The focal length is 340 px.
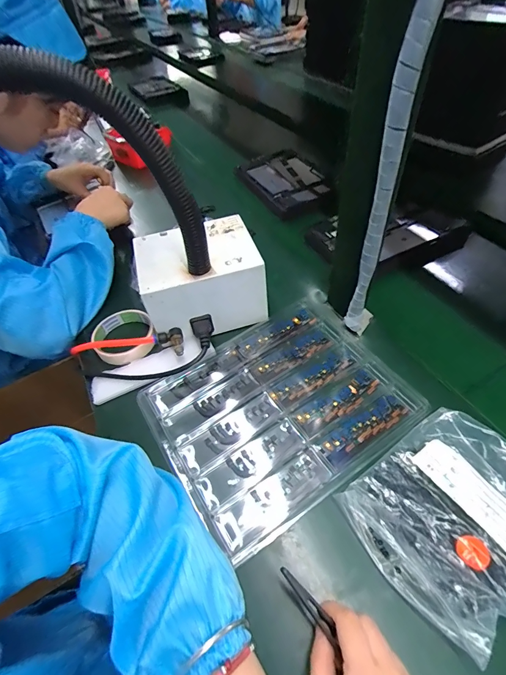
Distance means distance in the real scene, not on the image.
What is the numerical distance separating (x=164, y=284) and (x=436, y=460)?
1.155ft

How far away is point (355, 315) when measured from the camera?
0.457 m

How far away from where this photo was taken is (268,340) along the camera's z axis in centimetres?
48.0

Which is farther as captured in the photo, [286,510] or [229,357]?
[229,357]

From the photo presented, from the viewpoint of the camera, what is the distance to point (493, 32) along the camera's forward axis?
0.609m

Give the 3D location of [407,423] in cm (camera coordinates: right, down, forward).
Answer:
(17.1, 9.5, 38.1)

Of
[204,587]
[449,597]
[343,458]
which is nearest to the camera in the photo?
[204,587]

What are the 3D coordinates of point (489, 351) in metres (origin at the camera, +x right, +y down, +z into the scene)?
(0.314, 0.019, 0.459)

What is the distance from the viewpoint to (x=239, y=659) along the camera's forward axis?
241mm

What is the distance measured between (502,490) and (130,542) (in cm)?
33.2

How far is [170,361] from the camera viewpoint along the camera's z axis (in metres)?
0.463

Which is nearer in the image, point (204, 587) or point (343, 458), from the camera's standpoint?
point (204, 587)

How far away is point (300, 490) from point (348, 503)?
4.6 cm

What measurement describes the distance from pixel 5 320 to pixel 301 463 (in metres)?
0.412

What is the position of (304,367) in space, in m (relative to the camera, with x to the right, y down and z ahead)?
(0.065, 0.039, 0.440)

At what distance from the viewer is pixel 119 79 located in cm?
160.5

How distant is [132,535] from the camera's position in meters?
0.266

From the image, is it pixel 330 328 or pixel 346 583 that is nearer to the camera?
pixel 346 583

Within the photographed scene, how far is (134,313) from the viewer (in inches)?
20.52

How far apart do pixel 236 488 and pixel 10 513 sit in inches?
7.60

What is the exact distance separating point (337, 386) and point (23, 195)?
799mm

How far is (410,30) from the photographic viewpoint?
9.77 inches

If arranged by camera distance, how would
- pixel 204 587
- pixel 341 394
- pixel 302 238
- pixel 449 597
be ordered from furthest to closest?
pixel 302 238 → pixel 341 394 → pixel 449 597 → pixel 204 587
